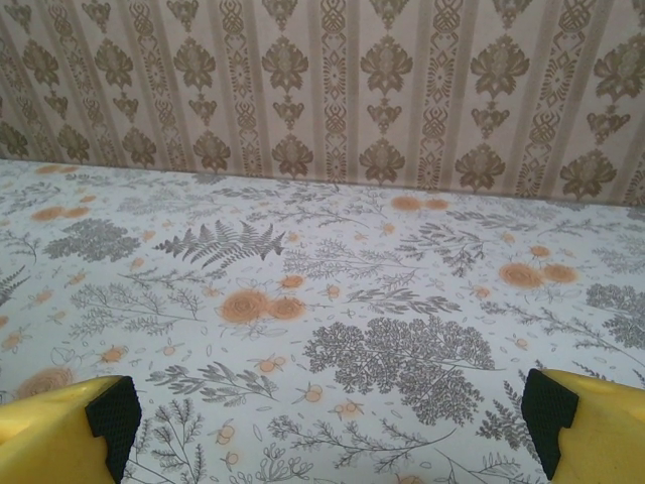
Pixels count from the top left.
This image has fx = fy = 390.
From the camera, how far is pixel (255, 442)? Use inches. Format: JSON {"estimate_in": 10.7}
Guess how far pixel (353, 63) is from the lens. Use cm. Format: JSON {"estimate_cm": 52.9}
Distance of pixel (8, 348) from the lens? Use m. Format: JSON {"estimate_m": 0.350}
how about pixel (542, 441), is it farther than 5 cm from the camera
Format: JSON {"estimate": true}
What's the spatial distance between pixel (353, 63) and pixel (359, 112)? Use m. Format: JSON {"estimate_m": 0.067}
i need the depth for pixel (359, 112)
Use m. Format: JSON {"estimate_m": 0.564}
